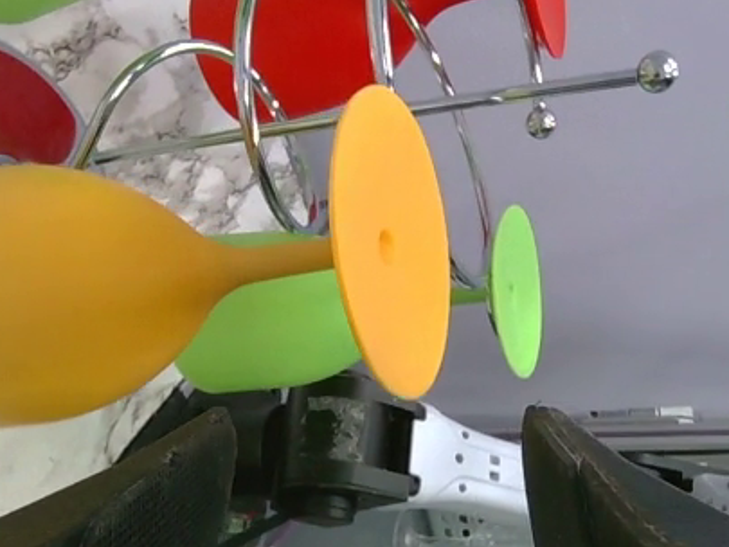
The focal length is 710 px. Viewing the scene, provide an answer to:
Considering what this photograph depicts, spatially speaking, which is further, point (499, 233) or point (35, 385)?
point (499, 233)

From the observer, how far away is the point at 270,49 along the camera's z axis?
1.148 ft

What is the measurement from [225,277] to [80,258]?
37 mm

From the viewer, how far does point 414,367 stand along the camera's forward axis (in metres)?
0.170

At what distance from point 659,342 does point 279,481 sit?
44.0cm

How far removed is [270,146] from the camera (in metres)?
0.604

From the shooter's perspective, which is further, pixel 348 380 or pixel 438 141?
pixel 438 141

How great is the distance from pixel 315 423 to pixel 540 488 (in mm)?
280

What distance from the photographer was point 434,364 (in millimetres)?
184

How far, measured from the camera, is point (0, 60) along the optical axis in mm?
345

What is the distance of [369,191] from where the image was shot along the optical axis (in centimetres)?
16.3

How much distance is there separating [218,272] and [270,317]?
0.124m

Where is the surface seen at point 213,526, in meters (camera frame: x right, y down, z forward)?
(-0.028, 0.047, 0.130)

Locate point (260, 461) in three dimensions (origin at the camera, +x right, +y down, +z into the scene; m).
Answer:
(-0.062, 0.113, 0.419)

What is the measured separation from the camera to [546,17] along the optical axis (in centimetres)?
30.6

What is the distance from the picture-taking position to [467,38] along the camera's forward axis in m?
0.596

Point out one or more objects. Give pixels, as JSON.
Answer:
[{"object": "red glass", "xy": [317, 38]}]

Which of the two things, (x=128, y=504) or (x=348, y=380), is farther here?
(x=348, y=380)
